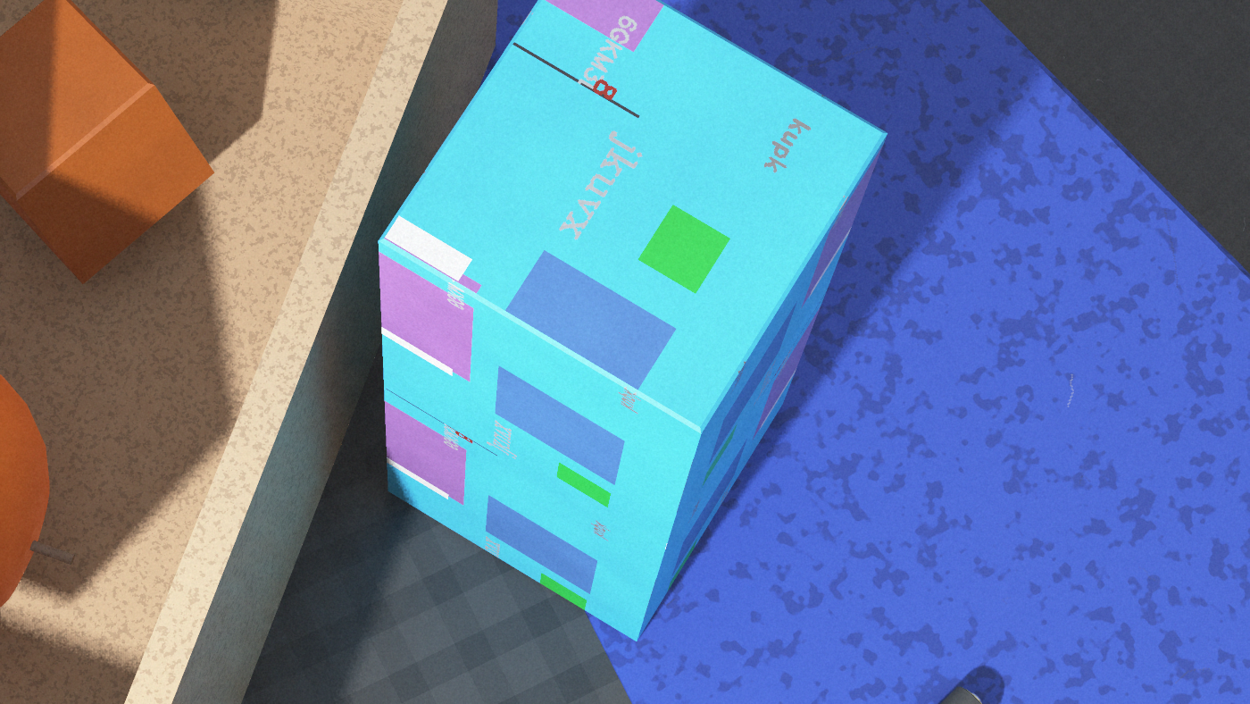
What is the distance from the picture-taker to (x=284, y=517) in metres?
0.782

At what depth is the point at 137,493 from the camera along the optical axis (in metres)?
0.835

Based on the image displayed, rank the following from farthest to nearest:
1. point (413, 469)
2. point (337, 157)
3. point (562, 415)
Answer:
point (337, 157) → point (413, 469) → point (562, 415)

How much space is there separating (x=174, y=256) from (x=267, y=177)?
0.103 ft

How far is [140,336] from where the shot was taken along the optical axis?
0.846 metres

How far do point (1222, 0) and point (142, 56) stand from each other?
1.046 meters

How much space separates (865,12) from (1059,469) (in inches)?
5.15

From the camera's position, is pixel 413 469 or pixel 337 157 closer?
pixel 413 469

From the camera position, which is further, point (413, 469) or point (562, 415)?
point (413, 469)

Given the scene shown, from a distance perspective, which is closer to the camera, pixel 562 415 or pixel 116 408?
pixel 562 415

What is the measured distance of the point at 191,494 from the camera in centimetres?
83.6

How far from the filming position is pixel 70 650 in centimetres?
82.3

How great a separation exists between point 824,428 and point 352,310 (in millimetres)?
141

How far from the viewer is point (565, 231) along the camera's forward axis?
2.134ft

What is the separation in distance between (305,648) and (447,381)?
5.53 inches

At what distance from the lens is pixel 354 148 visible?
739mm

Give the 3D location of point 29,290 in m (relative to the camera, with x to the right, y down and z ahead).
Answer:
(-0.149, -0.015, 0.848)

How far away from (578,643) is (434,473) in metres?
0.067

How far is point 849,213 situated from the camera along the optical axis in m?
0.688

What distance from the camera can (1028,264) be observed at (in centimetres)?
86.8

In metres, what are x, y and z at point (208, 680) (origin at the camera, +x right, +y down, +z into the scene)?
(-0.092, 0.073, 0.749)

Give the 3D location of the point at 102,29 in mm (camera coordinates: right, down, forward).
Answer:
(-134, -83, 868)

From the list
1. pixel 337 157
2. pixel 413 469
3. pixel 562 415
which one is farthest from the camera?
pixel 337 157
